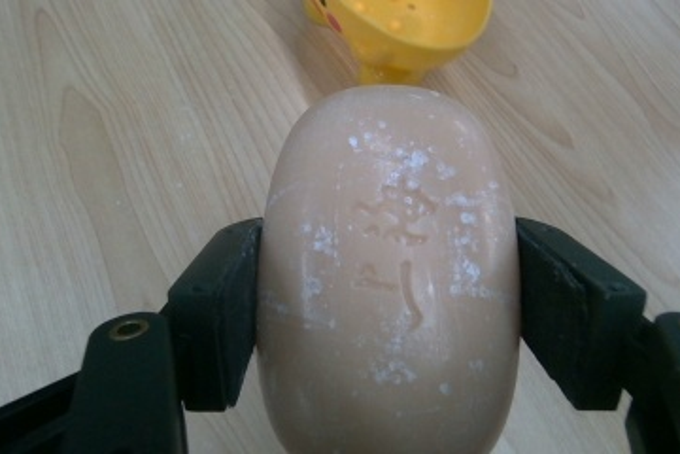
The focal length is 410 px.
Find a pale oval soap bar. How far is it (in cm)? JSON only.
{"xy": [388, 316], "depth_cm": 6.8}
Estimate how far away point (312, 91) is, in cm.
22.0
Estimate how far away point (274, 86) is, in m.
0.221
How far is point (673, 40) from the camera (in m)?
0.243
